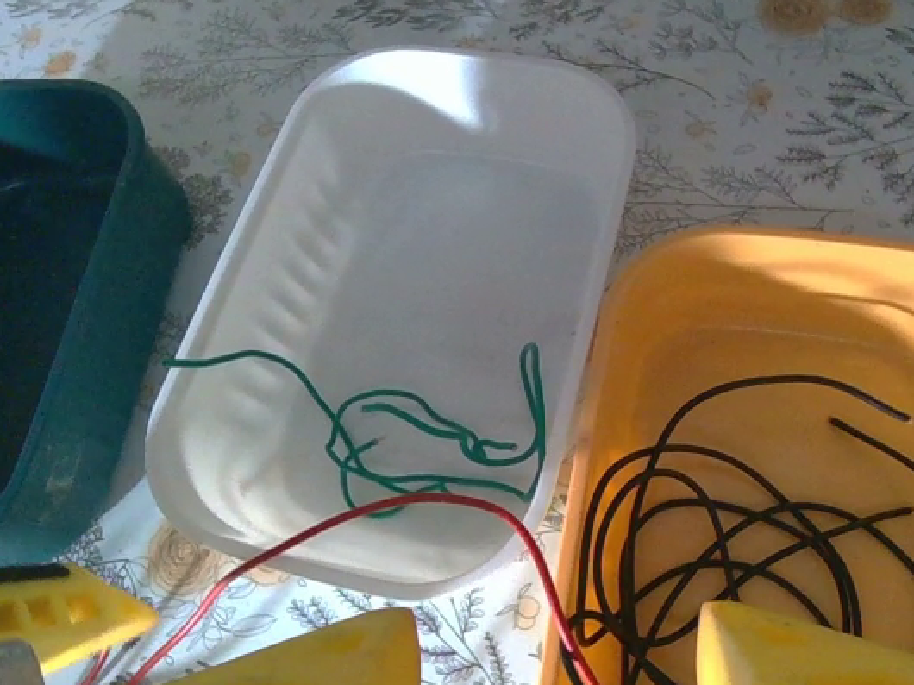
Q1. Getting the white rectangular plastic tray located at [428, 226] to the teal tray located at [52, 150] means moving it which way on screen, right or left?
A1. Left.

Q2. Which vertical direction in the image leads the gripper away from the teal tray located at [52, 150]?
A2. Down.

Q3. Do the jaws appear to the left of the orange plastic tray located at [714, 306]?
A3. Yep.

Q4. in the photo, does the orange plastic tray located at [714, 306] have to go down or up to get to the teal tray located at [52, 150]?
A4. Up.

Q5. If the camera-carrying gripper advances 20 centimetres, do the fingertips travel past the point even with the teal tray located at [52, 150]?
A5. Nope.

